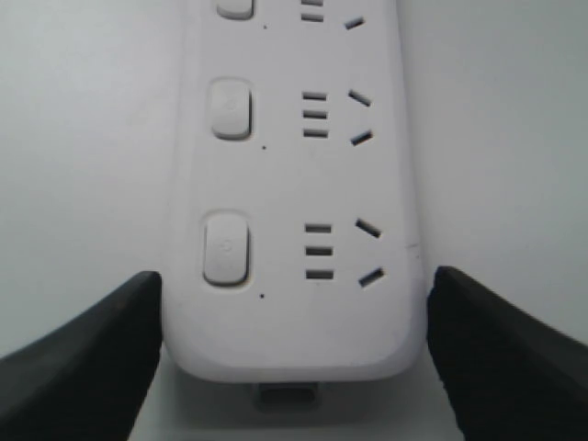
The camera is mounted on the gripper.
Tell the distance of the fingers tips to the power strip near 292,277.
roughly 1.2 cm

